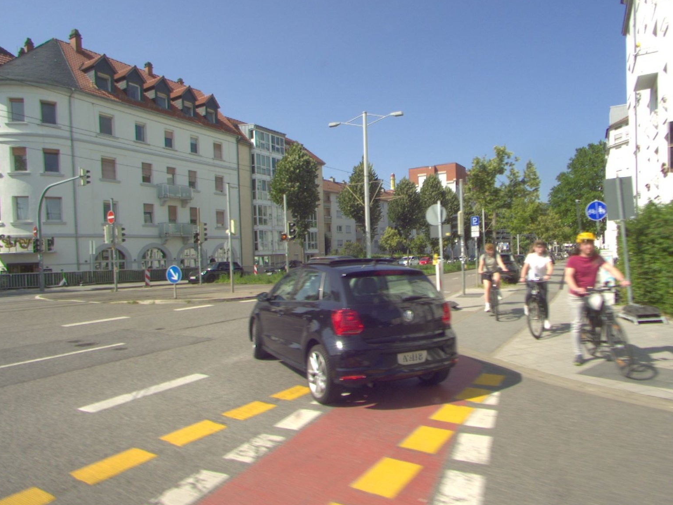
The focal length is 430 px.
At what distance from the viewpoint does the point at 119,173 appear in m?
37.0

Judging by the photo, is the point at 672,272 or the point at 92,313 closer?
the point at 672,272

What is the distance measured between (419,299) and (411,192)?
1866 inches

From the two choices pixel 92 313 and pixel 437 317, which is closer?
pixel 437 317

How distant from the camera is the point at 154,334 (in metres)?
8.90

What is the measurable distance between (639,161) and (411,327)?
29413mm

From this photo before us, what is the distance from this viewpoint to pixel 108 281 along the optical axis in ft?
107

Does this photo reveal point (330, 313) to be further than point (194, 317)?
No

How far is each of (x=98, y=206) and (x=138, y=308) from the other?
87.0 ft

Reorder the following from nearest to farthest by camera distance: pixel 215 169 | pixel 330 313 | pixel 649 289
1. pixel 330 313
2. pixel 649 289
3. pixel 215 169

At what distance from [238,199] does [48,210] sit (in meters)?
18.0

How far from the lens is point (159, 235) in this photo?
130 feet

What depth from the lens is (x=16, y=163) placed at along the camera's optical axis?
107 feet

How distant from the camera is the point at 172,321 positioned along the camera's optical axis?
1064 centimetres

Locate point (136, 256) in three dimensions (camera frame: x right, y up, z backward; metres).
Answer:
(-16.98, -0.36, -37.95)

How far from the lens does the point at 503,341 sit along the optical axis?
25.2 feet

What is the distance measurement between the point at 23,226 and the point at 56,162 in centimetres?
714

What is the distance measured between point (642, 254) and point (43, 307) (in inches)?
634

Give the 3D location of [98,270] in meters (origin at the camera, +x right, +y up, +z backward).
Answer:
(-17.10, -1.27, -32.15)

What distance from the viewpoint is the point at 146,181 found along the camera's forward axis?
129 feet

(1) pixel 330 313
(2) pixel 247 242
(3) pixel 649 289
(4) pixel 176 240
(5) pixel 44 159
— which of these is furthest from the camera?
(2) pixel 247 242

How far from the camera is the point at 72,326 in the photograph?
990 cm

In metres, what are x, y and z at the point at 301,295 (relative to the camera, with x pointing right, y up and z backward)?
(-0.42, -0.51, -5.33)
